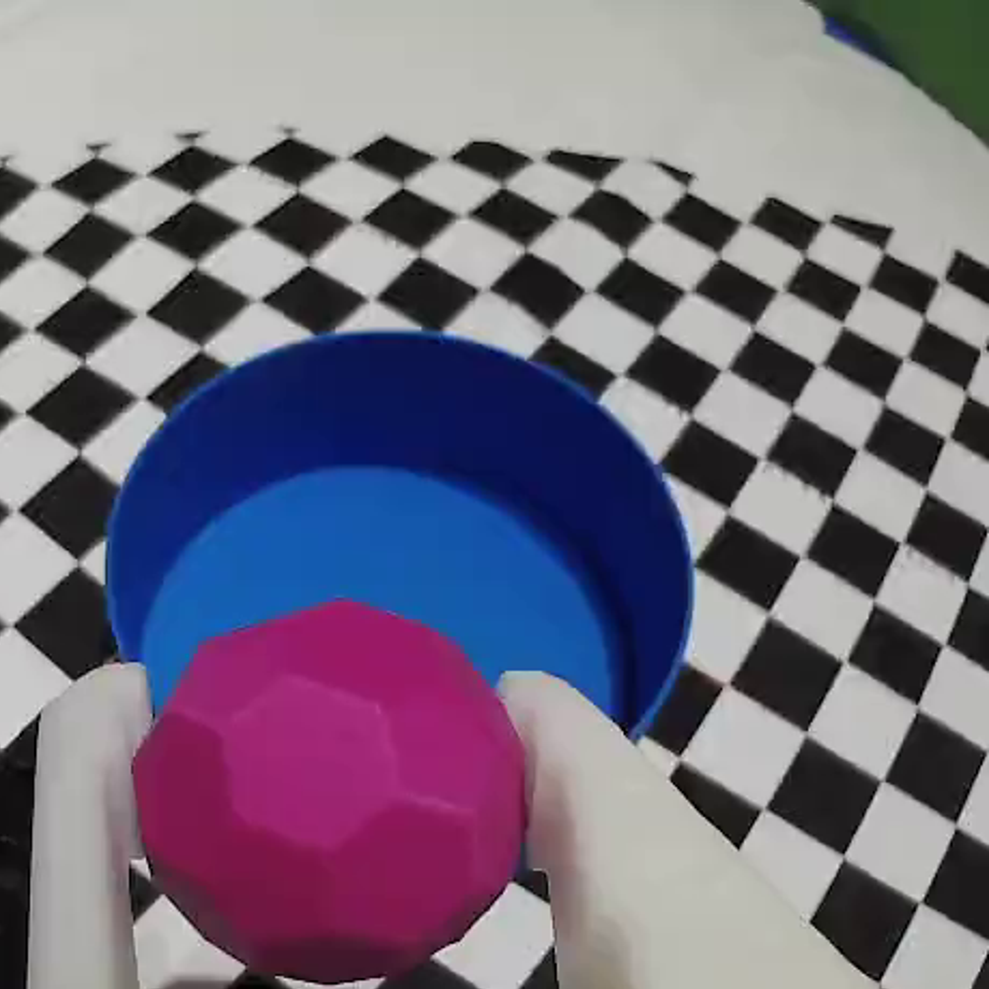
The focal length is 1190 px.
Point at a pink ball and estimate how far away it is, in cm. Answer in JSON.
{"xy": [332, 764], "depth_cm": 9.9}
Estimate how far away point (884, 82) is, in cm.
37.9
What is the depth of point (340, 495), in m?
0.25
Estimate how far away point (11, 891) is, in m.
0.09
